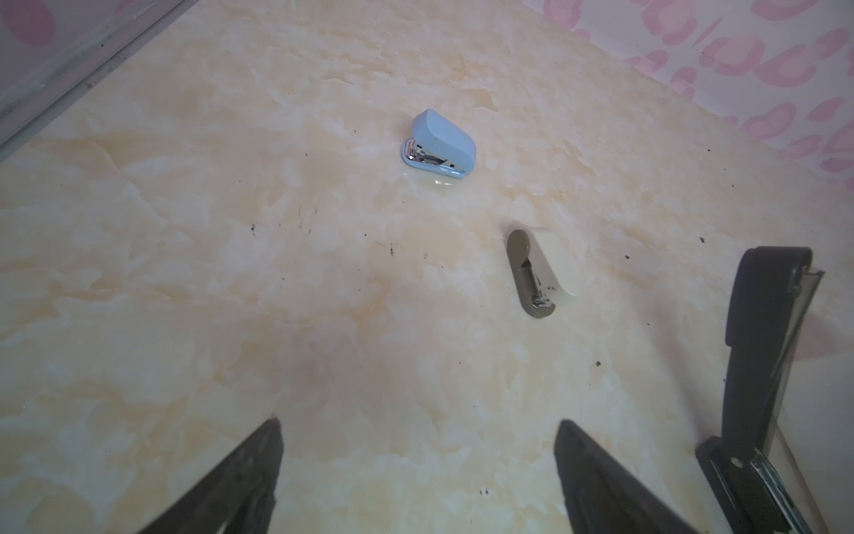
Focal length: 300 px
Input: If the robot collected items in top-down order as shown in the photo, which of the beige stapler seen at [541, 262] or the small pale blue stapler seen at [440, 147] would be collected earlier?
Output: the small pale blue stapler
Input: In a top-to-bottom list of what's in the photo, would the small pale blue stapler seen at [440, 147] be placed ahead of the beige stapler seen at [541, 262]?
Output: yes
